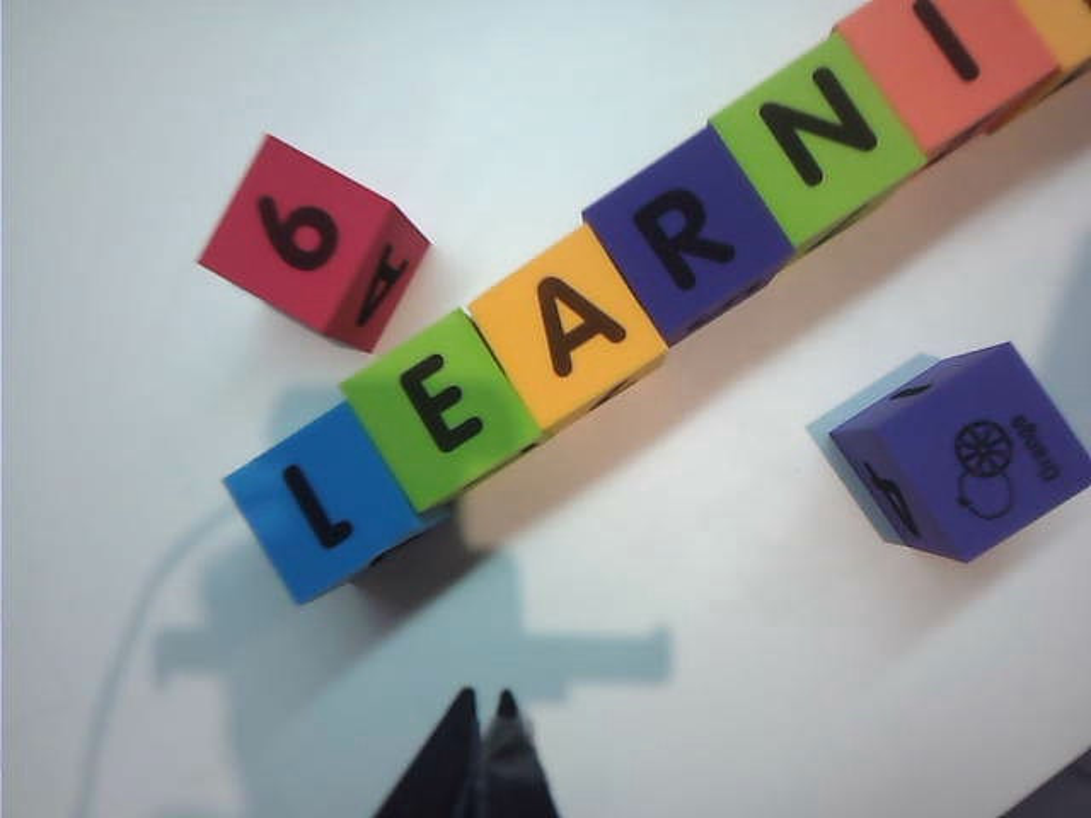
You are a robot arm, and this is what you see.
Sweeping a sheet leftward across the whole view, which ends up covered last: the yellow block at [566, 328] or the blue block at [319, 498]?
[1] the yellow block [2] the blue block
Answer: 2
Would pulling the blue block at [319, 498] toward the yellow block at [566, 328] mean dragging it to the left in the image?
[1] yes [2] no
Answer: 2
